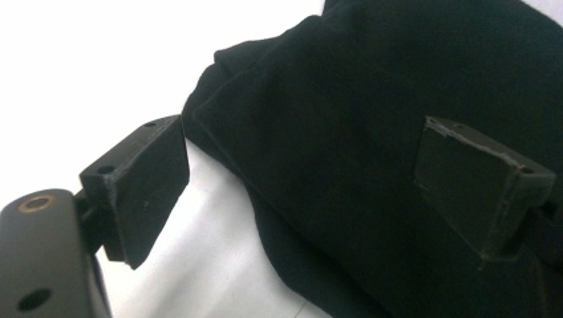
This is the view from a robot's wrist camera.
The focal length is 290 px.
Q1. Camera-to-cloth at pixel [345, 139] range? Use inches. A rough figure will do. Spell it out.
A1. five inches

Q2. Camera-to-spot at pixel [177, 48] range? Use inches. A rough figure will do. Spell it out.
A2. seven inches

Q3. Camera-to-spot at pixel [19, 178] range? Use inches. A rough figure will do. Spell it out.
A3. five inches

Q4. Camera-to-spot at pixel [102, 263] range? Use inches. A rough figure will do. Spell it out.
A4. five inches

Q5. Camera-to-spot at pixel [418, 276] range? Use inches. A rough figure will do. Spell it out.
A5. four inches

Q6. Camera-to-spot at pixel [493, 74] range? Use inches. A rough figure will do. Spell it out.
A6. five inches

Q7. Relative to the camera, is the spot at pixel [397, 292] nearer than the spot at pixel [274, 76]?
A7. yes

